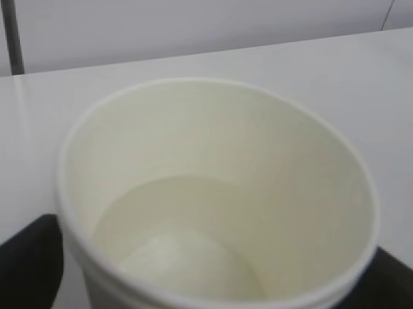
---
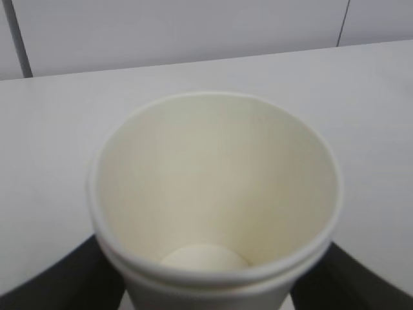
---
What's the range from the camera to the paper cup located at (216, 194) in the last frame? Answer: 13.8 cm
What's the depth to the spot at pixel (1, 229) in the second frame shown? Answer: 16.6 cm
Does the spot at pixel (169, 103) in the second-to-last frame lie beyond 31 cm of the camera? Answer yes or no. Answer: no
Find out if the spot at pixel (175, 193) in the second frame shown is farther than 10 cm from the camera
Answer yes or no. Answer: yes
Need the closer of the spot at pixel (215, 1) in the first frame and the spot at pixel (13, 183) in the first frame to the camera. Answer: the spot at pixel (13, 183) in the first frame
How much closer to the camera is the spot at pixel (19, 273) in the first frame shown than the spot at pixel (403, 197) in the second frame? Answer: 10.7 cm
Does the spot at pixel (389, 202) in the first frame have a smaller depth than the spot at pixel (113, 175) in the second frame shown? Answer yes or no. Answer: no
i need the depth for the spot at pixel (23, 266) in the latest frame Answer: 14.9 cm
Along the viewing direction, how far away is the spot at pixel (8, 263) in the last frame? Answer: 14.9 cm
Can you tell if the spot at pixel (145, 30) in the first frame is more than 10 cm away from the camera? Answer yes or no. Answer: yes
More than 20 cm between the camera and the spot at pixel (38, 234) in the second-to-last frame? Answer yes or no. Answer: no
